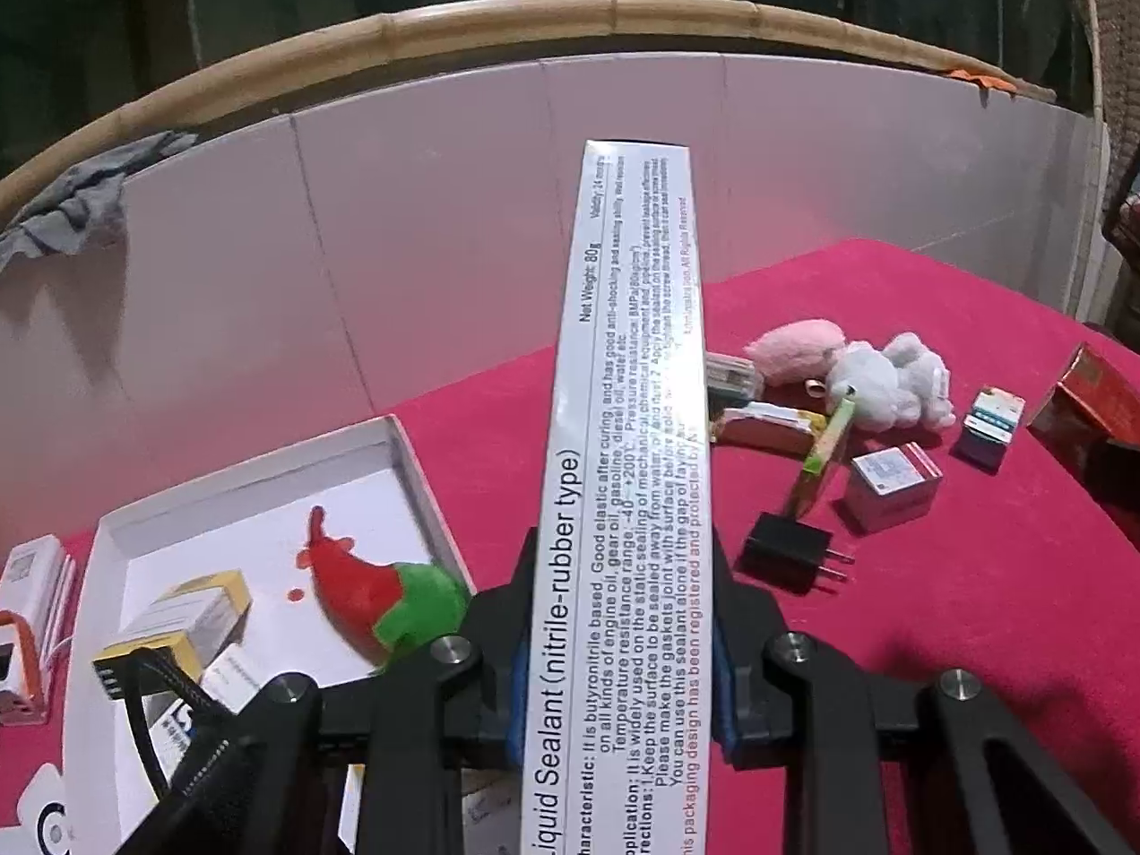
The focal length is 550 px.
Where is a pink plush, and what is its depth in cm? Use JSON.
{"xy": [797, 347], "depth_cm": 38.1}
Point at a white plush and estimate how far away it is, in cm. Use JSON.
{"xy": [891, 383], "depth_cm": 34.1}
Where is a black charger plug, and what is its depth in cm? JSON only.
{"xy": [792, 553], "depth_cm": 26.5}
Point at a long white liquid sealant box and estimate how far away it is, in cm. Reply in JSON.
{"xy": [626, 477], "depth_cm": 9.3}
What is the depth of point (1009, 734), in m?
0.050
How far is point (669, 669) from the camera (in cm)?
7.7
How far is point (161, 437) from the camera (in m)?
0.324
